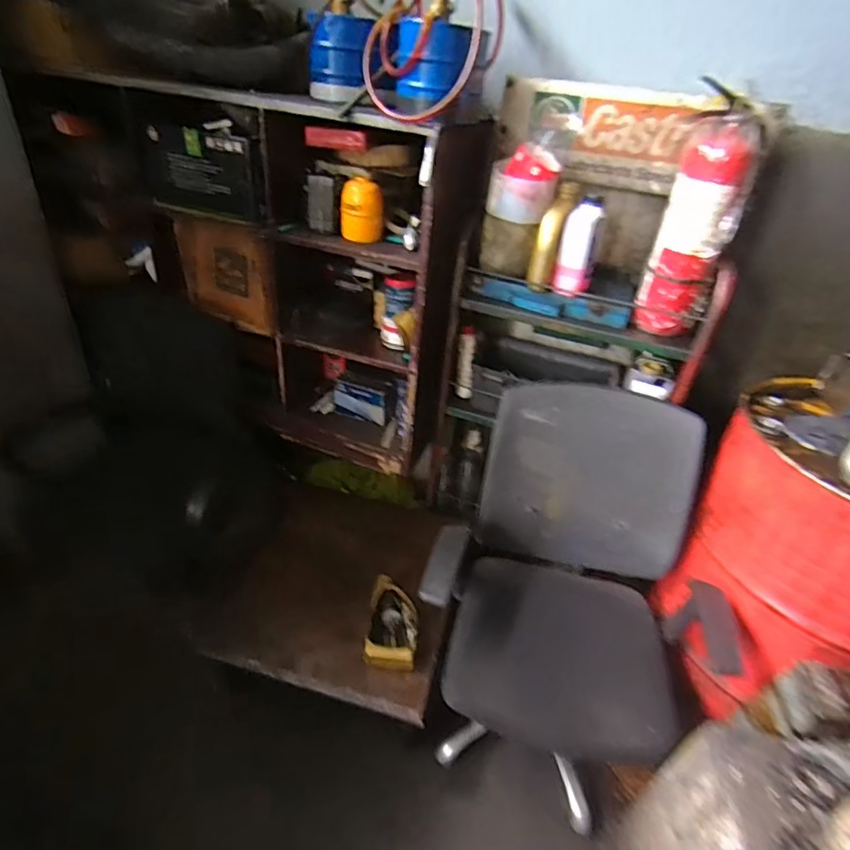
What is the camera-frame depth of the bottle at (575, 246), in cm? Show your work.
Edges: (589, 196), (567, 296)
Real size across the line of sight ≈ 24.2 cm
Size in pixels = √((589 − 567)² + (296 − 196)²) = 102 px
Focal length ≈ 520 px
Depth = focal length × real size / size in pixels = 520 × 24.2 / 102 = 123.4 cm
